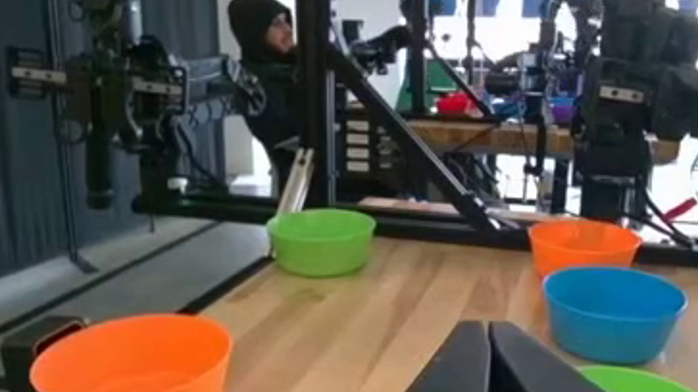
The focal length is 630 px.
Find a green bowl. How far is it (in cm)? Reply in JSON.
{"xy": [322, 235], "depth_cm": 72.3}
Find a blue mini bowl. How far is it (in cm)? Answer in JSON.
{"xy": [612, 325], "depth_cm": 48.7}
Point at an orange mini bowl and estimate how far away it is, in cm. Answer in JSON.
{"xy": [129, 377], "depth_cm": 43.8}
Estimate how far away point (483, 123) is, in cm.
177.4
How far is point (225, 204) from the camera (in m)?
0.873
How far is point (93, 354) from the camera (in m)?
0.424
